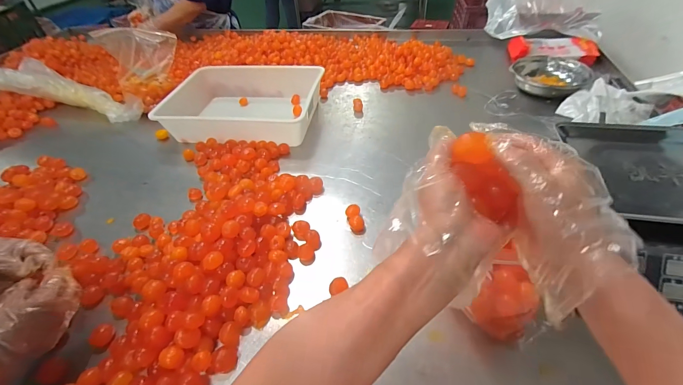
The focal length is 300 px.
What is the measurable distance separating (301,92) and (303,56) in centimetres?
20.2

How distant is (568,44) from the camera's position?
105.2 centimetres

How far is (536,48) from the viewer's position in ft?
3.493

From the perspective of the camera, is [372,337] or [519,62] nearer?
[372,337]

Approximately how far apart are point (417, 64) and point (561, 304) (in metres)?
0.960

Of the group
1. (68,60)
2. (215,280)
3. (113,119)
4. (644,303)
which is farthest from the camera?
(68,60)

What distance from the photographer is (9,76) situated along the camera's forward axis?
0.946 metres

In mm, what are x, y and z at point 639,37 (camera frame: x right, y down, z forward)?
(1270, -660, 1296)

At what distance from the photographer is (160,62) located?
2.983ft

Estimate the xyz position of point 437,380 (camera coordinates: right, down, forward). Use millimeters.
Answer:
(133, 259, 420)

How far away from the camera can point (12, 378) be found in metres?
0.386

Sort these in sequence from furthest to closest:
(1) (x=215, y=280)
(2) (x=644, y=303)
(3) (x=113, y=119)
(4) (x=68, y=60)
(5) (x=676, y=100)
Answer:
1. (4) (x=68, y=60)
2. (3) (x=113, y=119)
3. (5) (x=676, y=100)
4. (1) (x=215, y=280)
5. (2) (x=644, y=303)

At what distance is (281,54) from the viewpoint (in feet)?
3.567

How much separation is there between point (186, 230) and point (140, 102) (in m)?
0.559

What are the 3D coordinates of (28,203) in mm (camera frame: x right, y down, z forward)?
(-678, 25, 660)

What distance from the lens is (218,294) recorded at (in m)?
0.489

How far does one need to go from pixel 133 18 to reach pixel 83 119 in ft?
1.965

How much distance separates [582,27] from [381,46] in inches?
29.43

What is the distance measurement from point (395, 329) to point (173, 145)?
81.9 centimetres

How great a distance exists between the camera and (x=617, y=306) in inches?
8.41

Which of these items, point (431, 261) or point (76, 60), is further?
point (76, 60)

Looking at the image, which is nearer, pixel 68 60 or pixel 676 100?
pixel 676 100

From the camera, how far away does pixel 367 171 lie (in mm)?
731
